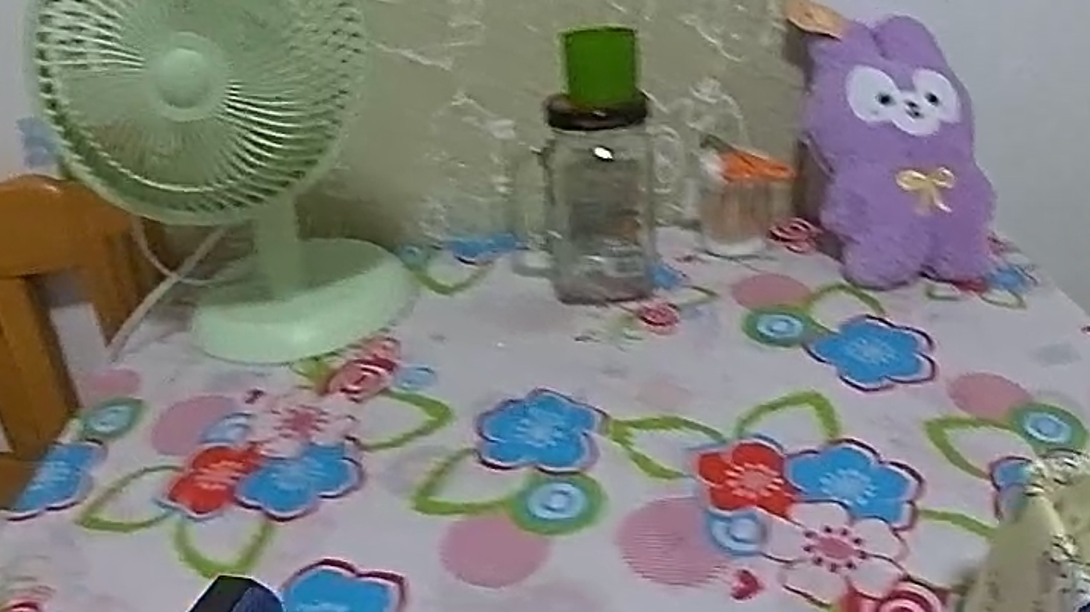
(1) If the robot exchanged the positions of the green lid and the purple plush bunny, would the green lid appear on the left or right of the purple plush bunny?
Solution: right
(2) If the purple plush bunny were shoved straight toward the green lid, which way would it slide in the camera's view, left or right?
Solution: left
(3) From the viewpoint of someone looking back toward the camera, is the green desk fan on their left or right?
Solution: right
